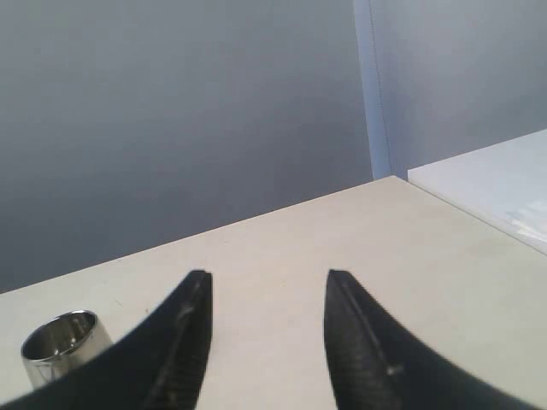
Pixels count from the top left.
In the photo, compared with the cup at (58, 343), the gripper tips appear higher.
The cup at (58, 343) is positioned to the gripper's left.
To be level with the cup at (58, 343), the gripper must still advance 231 millimetres.
